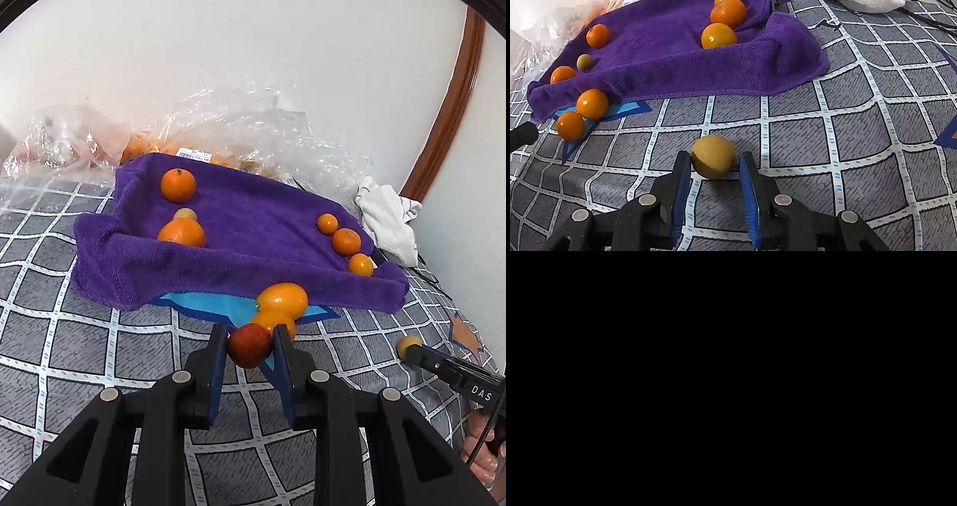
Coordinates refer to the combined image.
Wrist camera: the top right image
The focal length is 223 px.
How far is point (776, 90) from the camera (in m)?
0.17
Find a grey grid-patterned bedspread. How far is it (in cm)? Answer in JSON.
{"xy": [854, 144], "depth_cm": 11.5}
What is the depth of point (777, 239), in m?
0.06
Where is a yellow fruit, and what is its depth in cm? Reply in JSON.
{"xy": [712, 155], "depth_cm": 11.8}
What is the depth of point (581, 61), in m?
0.28
